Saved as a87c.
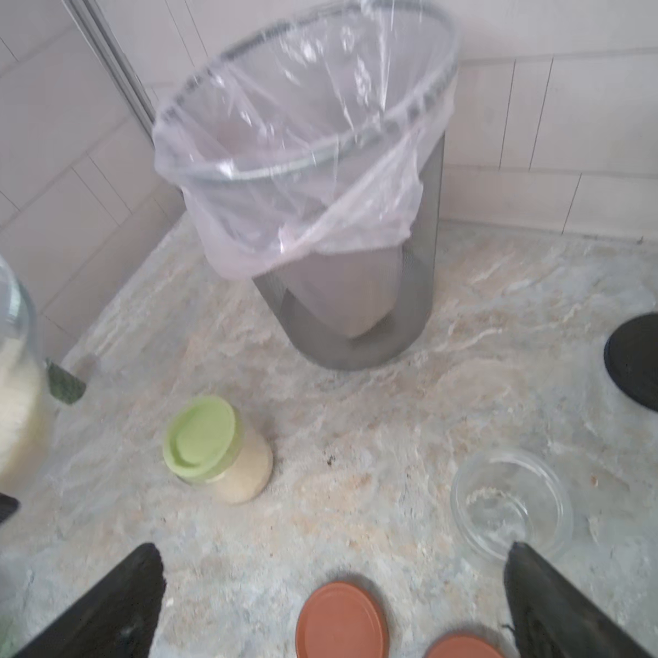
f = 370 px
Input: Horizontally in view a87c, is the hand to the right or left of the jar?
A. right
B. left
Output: A.
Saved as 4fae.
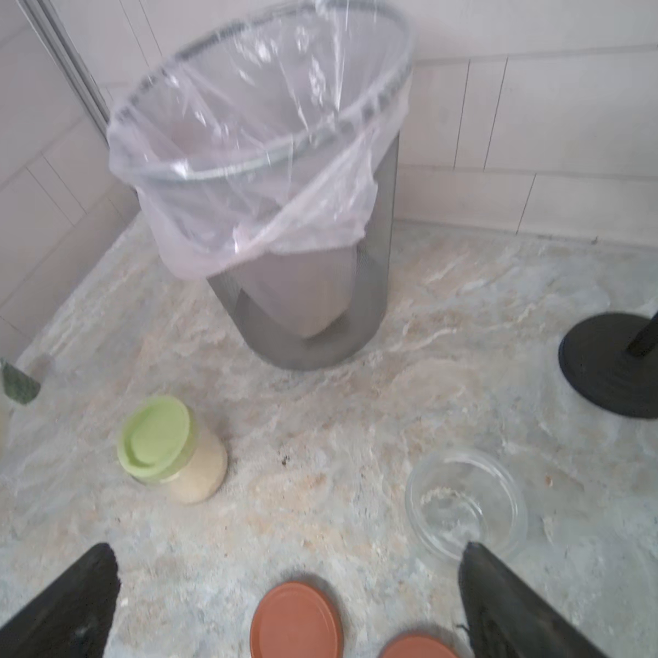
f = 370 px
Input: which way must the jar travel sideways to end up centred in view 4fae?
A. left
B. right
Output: B.
